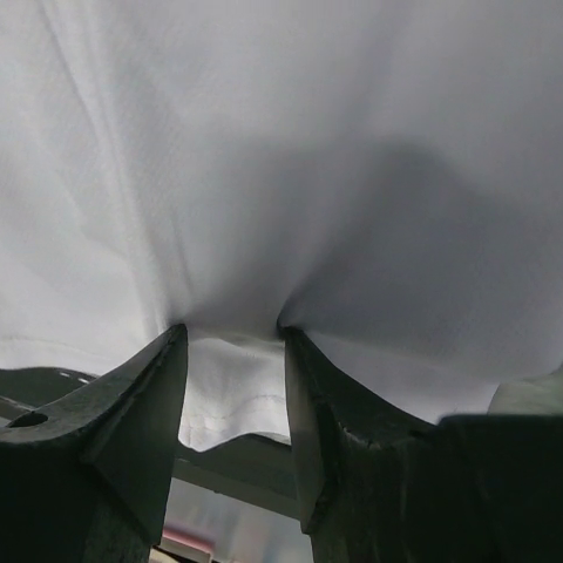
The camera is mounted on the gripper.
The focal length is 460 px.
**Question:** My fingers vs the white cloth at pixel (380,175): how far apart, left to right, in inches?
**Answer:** 1.3 in to the right

